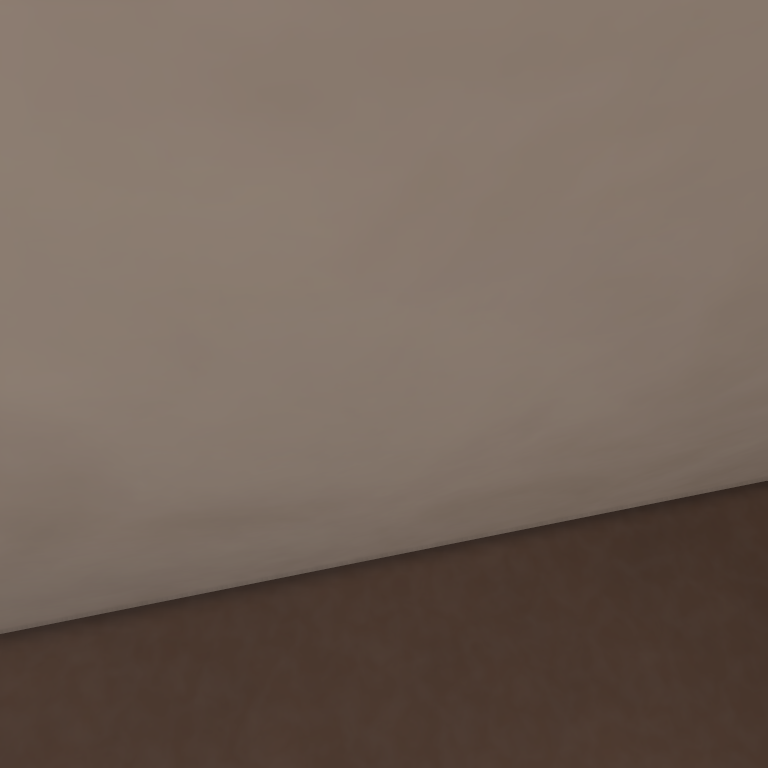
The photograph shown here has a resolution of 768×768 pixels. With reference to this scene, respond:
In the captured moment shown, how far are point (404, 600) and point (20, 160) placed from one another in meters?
1.10

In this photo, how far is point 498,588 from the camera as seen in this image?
1.21 metres

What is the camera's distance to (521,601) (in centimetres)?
120.3

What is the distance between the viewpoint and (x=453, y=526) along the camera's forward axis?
1.09 m

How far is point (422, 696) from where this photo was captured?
43.33 inches

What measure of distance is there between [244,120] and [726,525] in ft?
4.75

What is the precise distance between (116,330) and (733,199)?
39.7 centimetres

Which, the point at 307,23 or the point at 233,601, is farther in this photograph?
the point at 233,601

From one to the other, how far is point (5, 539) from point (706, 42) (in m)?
0.75

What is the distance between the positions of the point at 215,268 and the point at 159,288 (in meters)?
0.04

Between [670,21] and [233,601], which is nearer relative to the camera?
[670,21]

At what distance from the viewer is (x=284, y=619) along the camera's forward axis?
1.14m

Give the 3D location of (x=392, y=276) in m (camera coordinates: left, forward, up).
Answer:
(-0.005, 0.364, 0.068)

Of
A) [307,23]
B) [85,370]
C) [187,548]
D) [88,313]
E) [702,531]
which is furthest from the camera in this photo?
[702,531]

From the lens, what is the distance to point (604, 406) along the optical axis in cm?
66.8

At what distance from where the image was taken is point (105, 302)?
32.8 centimetres

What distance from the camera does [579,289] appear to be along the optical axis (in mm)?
426

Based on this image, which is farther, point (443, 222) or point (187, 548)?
point (187, 548)

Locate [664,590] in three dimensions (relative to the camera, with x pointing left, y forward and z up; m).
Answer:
(-0.606, 1.246, -0.446)

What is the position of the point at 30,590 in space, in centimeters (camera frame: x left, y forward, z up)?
(51.9, 84.7, -30.3)

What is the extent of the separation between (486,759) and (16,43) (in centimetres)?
122.5

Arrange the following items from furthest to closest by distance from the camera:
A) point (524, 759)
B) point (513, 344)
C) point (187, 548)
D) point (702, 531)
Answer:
1. point (702, 531)
2. point (524, 759)
3. point (187, 548)
4. point (513, 344)

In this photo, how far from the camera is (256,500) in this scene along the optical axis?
27.59 inches
